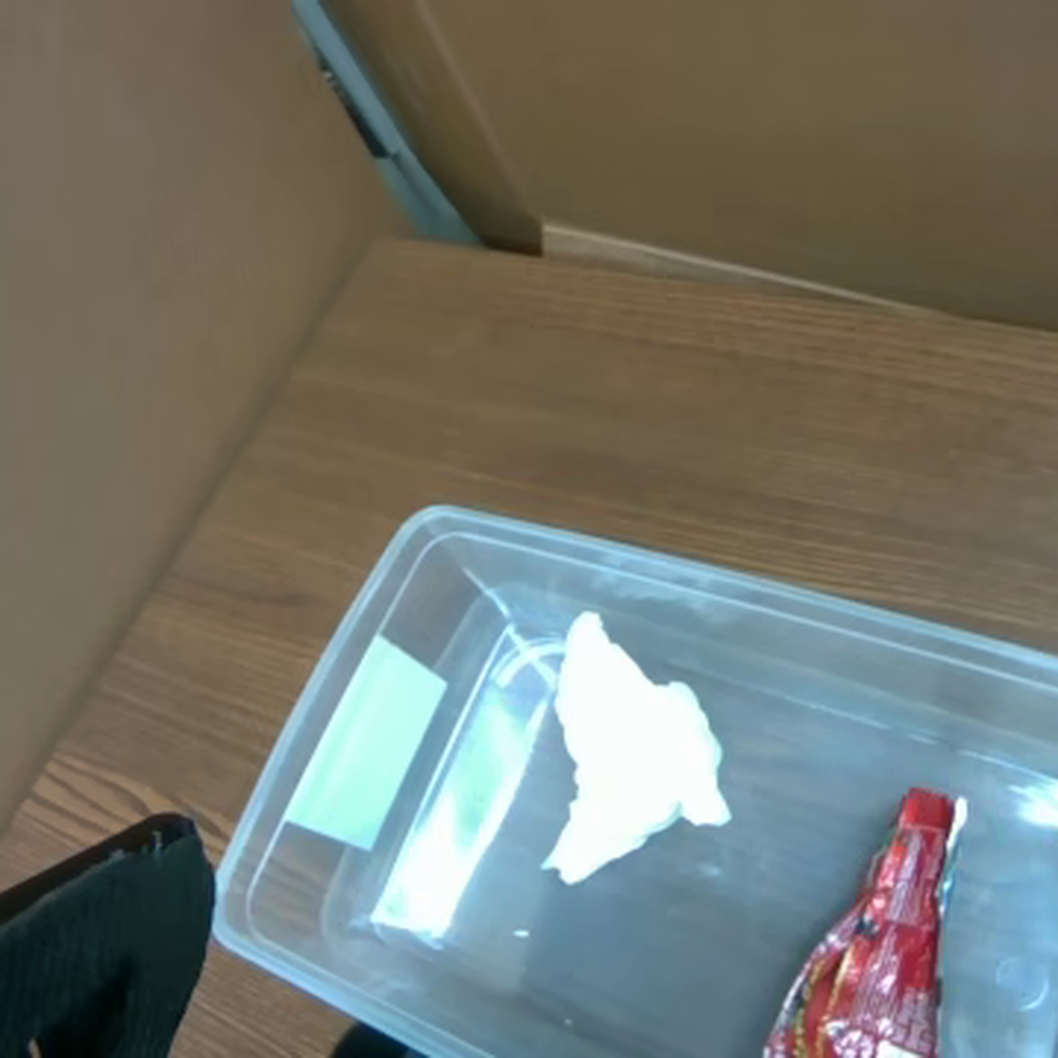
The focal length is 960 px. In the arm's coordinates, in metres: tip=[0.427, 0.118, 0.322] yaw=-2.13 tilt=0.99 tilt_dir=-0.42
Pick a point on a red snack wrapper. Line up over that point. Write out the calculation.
Red snack wrapper: at (859, 1009)
Where the gripper would land: (833, 1017)
Gap right in the image ≈ 0.009 m
Gap up in the image ≈ 0.002 m
Image right, in the arm's axes = (cos(yaw), sin(yaw)) = (cos(-2.13), sin(-2.13)) = (-0.531, -0.848)
Image up, in the arm's axes = (-sin(yaw), cos(yaw)) = (0.848, -0.531)
Move = gap right · image right + gap up · image up = 0.009 · (-0.531, -0.848) + 0.002 · (0.848, -0.531) = (-0.003, -0.009) m
Goal = tip + move = (0.427, 0.118) + (-0.003, -0.009) = (0.424, 0.109) m
Length of the move = √((-0.003)² + (-0.009)²) = 0.009 m
Lined up before the move (within 0.02 m)? 0.009 < 0.02, so yes
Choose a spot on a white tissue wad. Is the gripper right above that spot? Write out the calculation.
White tissue wad: at (639, 736)
Where the gripper would land: (833, 1017)
Gap right in the image ≈ -0.071 m
Gap up in the image ≈ 0.103 m
Image right, in the arm's axes = (cos(yaw), sin(yaw)) = (cos(-2.13), sin(-2.13)) = (-0.531, -0.848)
Image up, in the arm's axes = (-sin(yaw), cos(yaw)) = (0.848, -0.531)
Move = gap right · image right + gap up · image up = -0.071 · (-0.531, -0.848) + 0.103 · (0.848, -0.531) = (0.125, 0.006) m
Goal = tip + move = (0.427, 0.118) + (0.125, 0.006) = (0.552, 0.124) m
Length of the move = √(0.125² + 0.006²) = 0.125 m
Lined up (within 0.02 m)? 0.125 ≥ 0.02, so no
